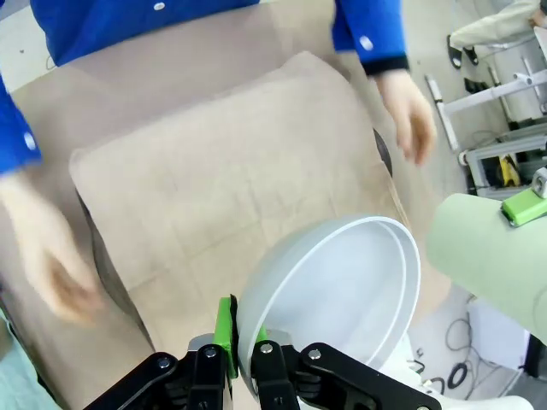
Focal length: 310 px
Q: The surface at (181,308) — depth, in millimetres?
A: 365 millimetres, roughly.
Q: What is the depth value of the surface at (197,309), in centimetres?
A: The depth is 37.2 centimetres.
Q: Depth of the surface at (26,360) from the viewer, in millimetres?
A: About 295 millimetres.
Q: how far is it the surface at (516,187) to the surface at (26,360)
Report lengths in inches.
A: approx 83.9 inches
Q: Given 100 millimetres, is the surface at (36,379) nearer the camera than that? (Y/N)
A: N.
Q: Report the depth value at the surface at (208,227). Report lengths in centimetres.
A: Roughly 37.9 centimetres from the viewpoint.
